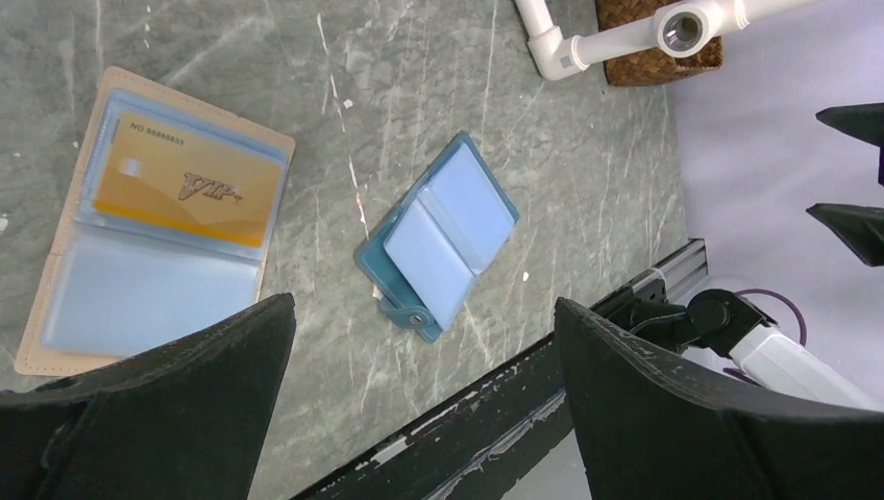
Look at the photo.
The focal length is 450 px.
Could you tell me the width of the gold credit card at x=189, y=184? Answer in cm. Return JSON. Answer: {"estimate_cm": 5.6}
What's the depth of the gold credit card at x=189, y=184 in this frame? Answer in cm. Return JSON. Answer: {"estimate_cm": 25.7}
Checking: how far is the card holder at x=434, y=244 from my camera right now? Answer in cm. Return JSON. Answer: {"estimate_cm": 36.6}
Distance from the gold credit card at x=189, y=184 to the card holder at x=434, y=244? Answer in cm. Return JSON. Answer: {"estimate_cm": 18.0}
